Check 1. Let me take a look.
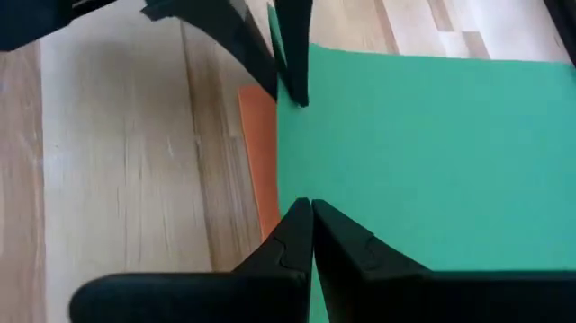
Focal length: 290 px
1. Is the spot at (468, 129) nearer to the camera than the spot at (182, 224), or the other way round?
spot at (182, 224)
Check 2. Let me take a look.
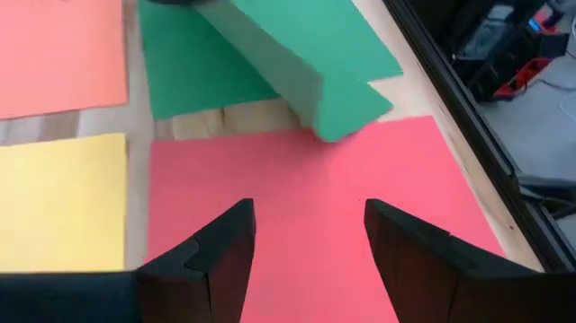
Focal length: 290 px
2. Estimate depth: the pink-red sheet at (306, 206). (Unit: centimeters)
26.8
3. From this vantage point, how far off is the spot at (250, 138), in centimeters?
29.7
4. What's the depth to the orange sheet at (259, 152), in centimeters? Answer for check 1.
16.7
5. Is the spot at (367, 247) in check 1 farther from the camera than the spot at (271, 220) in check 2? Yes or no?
No.
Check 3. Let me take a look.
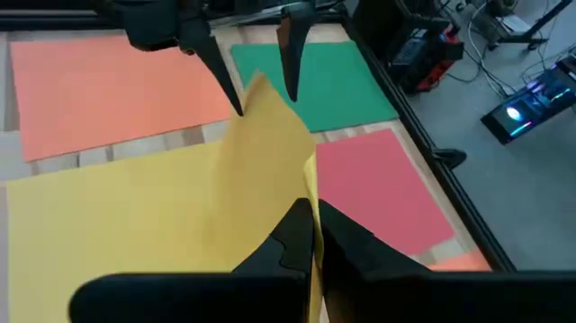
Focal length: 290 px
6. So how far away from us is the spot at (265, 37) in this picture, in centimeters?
64.0
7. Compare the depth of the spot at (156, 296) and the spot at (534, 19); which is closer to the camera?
spot at (156, 296)
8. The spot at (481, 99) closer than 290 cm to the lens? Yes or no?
Yes.
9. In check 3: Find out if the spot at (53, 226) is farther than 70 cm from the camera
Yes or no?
No.
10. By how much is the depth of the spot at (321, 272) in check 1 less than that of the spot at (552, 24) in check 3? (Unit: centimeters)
256.1
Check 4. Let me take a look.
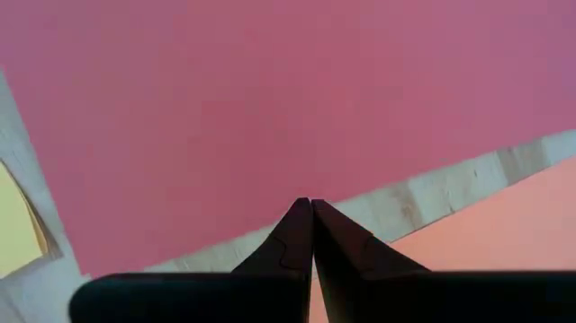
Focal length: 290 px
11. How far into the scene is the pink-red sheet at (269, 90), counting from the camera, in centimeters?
14.7
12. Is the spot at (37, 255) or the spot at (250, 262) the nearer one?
spot at (250, 262)
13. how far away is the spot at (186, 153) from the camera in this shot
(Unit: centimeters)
14.3
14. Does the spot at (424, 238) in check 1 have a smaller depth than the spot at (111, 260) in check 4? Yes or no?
No.
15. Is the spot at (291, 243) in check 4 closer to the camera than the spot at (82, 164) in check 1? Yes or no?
Yes.
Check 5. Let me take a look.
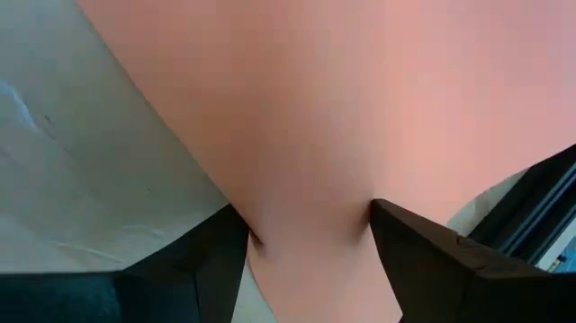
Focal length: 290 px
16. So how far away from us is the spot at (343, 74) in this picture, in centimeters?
10.3
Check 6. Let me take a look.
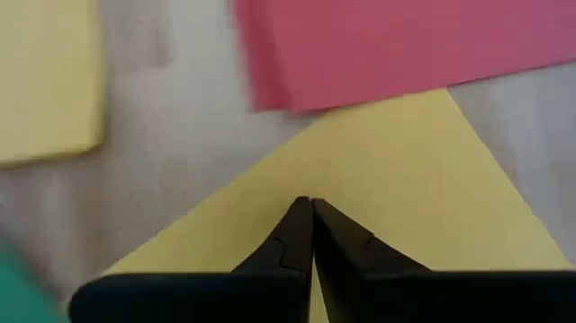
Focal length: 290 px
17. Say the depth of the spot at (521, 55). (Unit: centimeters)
11.5
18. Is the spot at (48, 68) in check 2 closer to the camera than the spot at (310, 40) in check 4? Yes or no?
No.
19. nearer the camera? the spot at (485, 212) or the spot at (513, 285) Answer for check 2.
spot at (513, 285)
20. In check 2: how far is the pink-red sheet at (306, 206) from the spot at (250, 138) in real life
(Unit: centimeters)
9.0
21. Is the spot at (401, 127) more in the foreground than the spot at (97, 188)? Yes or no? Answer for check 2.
No.
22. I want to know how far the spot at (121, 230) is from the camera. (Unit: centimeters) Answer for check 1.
14.5
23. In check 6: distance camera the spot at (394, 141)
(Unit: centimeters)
11.1
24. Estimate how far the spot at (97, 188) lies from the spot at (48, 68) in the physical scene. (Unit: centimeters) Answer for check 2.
16.6
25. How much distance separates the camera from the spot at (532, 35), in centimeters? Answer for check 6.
11.5
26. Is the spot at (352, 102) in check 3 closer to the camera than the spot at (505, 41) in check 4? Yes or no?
No.
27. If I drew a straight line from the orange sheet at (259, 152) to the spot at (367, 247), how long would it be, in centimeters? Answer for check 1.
10.8
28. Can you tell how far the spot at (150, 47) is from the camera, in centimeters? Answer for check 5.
8.2
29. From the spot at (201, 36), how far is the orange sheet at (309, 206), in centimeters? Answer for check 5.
7.0
